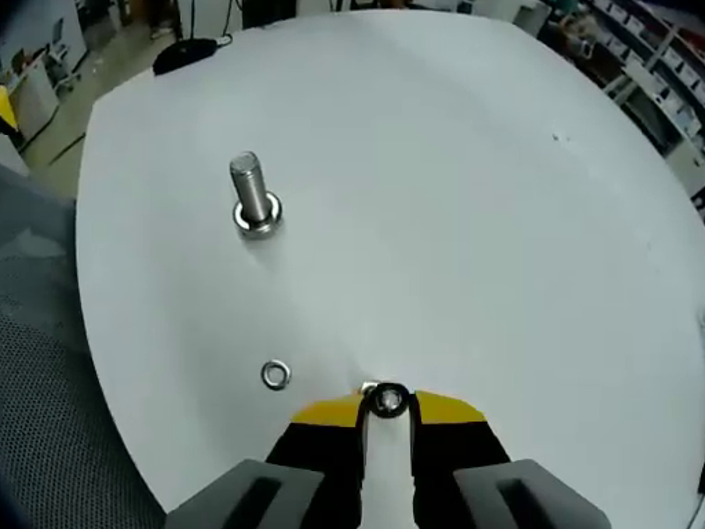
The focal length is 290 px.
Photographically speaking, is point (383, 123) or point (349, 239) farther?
point (383, 123)

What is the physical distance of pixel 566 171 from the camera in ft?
0.966

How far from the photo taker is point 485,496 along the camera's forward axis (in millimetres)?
43

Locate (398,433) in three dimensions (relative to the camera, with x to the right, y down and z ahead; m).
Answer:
(0.028, 0.111, 0.166)

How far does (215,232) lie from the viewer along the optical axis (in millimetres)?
214

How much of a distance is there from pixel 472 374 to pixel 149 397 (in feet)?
0.778

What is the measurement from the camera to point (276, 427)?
162mm

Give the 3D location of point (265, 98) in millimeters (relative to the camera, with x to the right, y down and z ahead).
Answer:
(-104, -191, 287)

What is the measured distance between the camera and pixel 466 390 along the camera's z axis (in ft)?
0.591

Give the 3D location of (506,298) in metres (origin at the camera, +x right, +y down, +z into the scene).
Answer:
(0.124, 0.027, 0.212)

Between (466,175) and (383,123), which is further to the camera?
(383,123)

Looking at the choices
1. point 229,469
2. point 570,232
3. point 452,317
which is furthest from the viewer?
point 570,232

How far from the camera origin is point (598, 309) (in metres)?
0.215

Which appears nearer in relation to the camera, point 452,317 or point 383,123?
point 452,317

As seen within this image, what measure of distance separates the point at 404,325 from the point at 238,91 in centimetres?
32.5

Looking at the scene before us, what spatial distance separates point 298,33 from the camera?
378 millimetres

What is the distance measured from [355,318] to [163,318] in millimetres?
145

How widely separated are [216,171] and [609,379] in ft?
1.408

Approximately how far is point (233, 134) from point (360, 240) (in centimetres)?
17.7

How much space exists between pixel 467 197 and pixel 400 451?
21.9cm

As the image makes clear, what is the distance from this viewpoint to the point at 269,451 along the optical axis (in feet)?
0.507

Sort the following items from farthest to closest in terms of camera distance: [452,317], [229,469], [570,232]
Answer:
[570,232], [452,317], [229,469]

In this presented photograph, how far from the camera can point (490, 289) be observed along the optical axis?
214 millimetres
